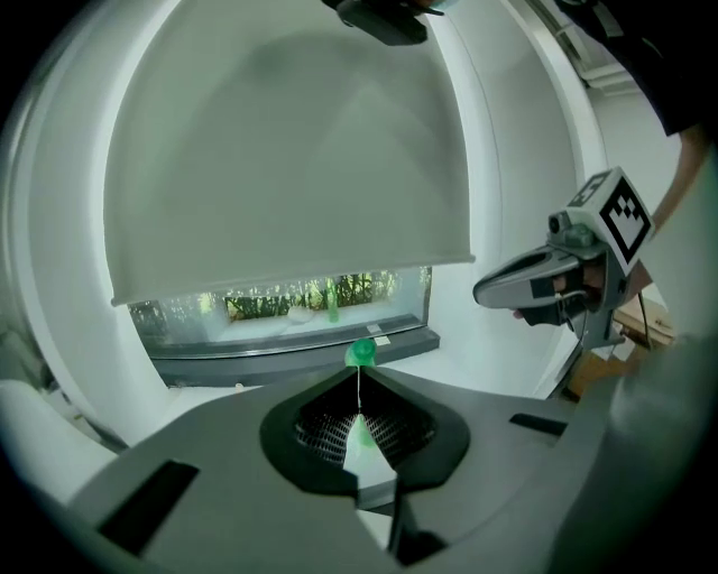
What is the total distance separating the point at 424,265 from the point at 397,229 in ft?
0.259

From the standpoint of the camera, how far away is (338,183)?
0.768 feet

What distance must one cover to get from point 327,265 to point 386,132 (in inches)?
9.67

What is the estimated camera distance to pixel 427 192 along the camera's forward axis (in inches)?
10.47

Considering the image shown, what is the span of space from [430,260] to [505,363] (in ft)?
1.004

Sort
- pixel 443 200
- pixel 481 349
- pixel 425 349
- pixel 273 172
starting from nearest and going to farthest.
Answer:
pixel 273 172
pixel 443 200
pixel 481 349
pixel 425 349

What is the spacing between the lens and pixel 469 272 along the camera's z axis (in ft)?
1.277

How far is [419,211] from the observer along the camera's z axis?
0.893 ft

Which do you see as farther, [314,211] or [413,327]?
[413,327]

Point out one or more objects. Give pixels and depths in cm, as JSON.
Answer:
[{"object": "lowered blind", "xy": [293, 169], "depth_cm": 21.4}]

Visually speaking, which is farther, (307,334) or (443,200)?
(307,334)

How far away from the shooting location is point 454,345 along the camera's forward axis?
0.453m

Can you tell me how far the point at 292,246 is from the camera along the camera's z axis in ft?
0.814

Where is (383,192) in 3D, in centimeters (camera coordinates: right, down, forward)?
(3.9, -15.4, 25.2)

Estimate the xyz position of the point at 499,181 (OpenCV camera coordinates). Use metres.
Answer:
(0.290, -0.219, 0.255)

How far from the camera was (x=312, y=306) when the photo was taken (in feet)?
2.065

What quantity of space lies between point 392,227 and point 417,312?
40.3 centimetres

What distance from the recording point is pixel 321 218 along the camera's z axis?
246 millimetres
